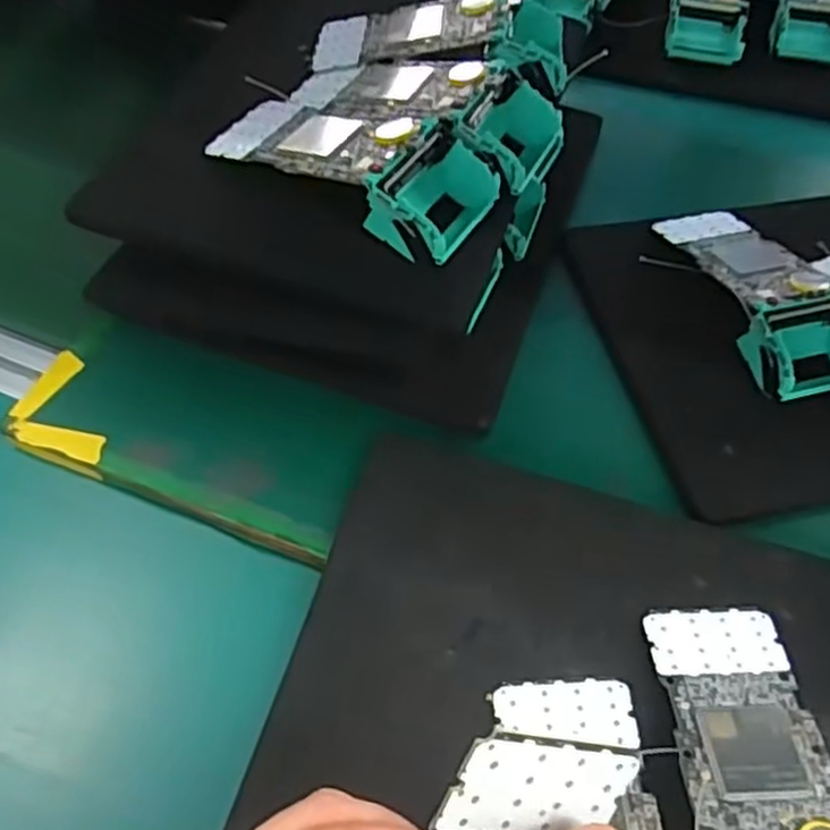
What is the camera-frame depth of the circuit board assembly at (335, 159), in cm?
47.1
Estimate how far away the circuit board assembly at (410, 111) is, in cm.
50.8
